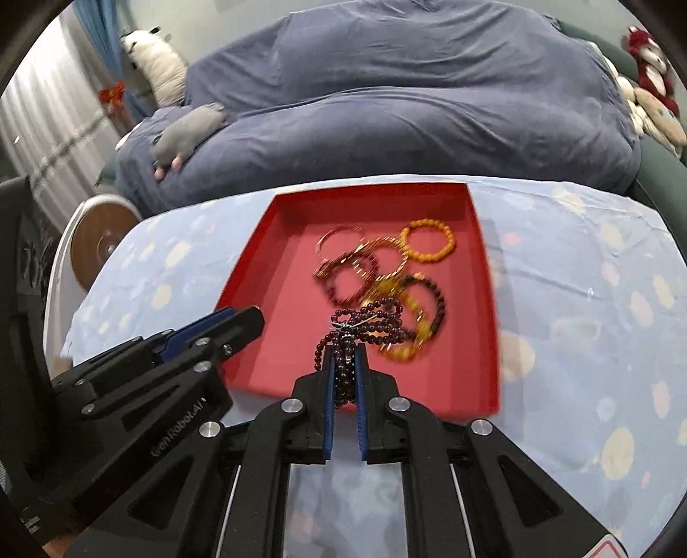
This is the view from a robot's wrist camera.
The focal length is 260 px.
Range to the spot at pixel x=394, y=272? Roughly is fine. Relative to the camera, the spot at pixel x=394, y=272 sits at a depth of 26 centimetres.
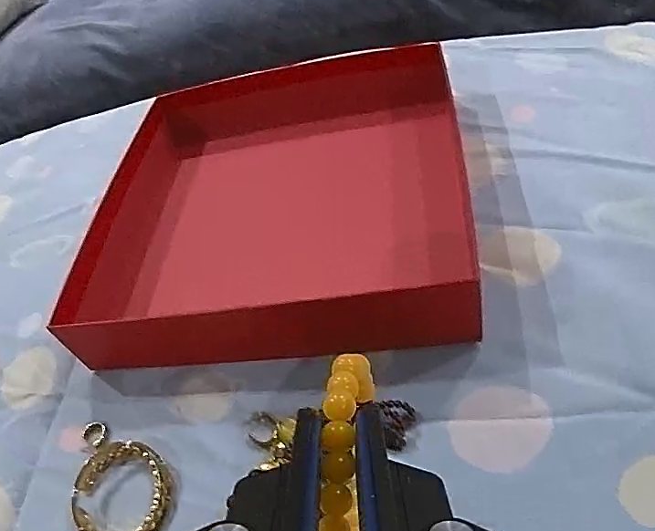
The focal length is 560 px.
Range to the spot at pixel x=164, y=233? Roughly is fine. Relative to the camera, the spot at pixel x=164, y=233 sits at a depth of 41 centimetres.
